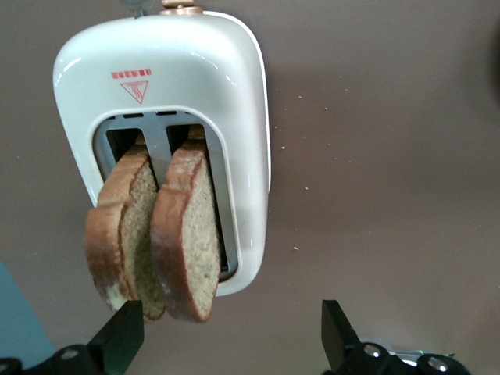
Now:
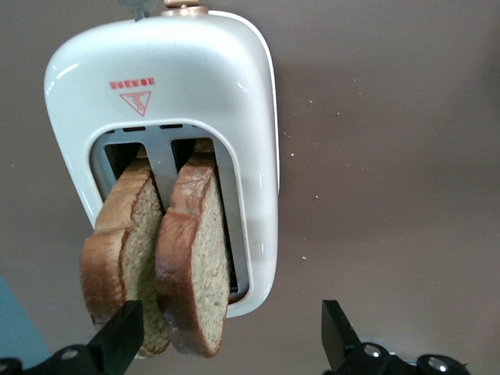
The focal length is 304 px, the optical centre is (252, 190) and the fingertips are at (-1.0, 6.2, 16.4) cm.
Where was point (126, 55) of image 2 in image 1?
[126, 48]
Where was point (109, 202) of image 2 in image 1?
[110, 180]
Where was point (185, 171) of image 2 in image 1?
[179, 153]
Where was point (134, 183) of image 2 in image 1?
[133, 165]
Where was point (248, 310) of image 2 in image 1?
[237, 289]
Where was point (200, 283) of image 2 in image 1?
[191, 251]
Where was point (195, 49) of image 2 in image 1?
[188, 44]
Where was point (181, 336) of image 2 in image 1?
[173, 298]
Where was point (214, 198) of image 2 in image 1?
[205, 179]
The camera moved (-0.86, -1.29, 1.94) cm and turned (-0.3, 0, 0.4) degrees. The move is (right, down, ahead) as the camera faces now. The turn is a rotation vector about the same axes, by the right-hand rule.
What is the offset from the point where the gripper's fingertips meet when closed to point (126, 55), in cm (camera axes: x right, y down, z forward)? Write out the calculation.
Match in image 1: (126, 48)
Lens distortion: small
With the camera's turn undone = (126, 48) rotated by (0.3, 0, -0.4) degrees = (125, 47)
Shift in y = 47 - 55 = -8 px, too small to triangulate
Estimated depth: about 15.1 cm
Right of the camera: about -6.4 cm
Down from the camera: about -6.8 cm
From the fingertips = (right, down, depth) - fingertips = (-6.4, -6.8, 15.1) - (-1.0, 6.2, 16.4) = (-5.4, -13.0, -1.3) cm
Would closing now pinch that exact spot? no
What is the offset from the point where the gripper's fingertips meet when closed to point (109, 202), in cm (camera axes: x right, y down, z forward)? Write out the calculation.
Match in image 1: (110, 180)
Lens distortion: small
With the camera's turn undone = (110, 180) rotated by (0.3, 0, -0.4) degrees = (110, 179)
Shift in y = 179 - 202 = -23 px
Pixels from centre = 179 - 190 = -11 px
Depth = (focal length * move down - pixels from centre * move ahead) / shift = (304 * (-1.29) - (-11) * 1.94) / (-23) = (-392.16 - (-21.34)) / (-23) = -370.82 / (-23) = 16.1 cm
Right of the camera = (x - centre x) * depth / focal length = (109 - 252) * 16.1 / 304 = -7.6 cm
Down from the camera = (y - centre y) * depth / focal length = (202 - 190) * 16.1 / 304 = 0.6 cm
From the fingertips = (right, down, depth) - fingertips = (-7.6, 0.6, 16.1) - (-1.0, 6.2, 16.4) = (-6.6, -5.6, -0.3) cm
Would closing now pinch that exact spot? no
